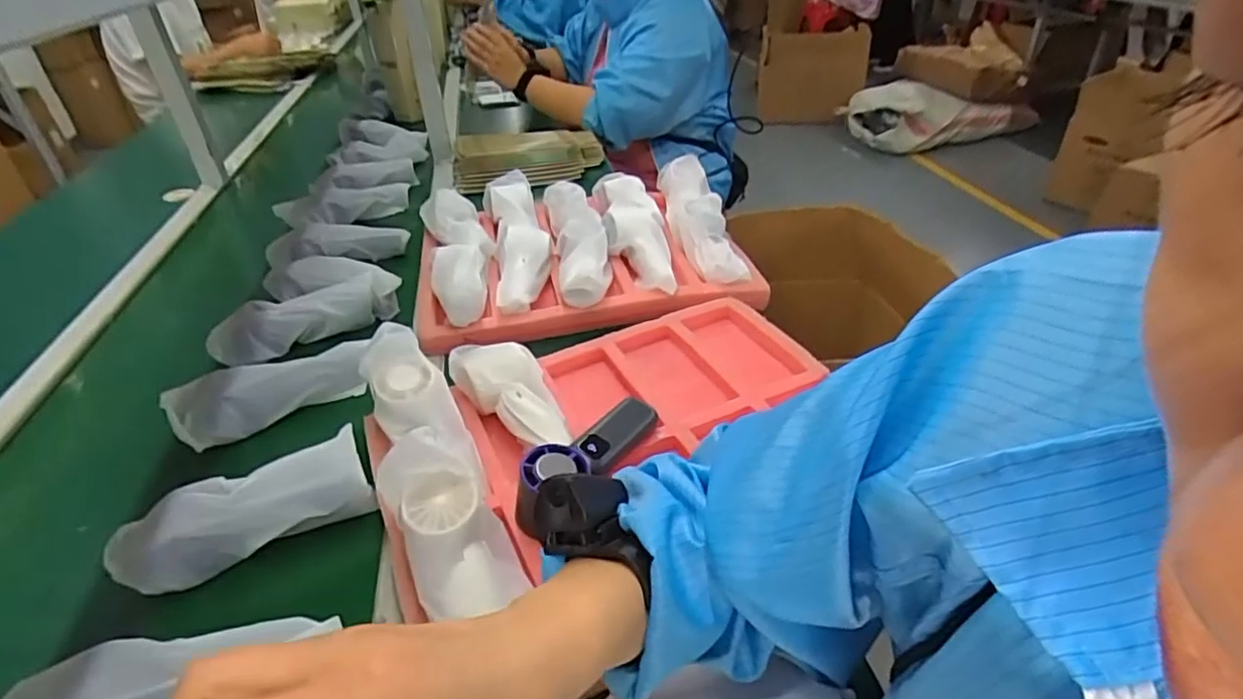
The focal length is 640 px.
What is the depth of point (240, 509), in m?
0.496
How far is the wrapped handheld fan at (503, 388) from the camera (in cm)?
60.5
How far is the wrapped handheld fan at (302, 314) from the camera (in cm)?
76.3
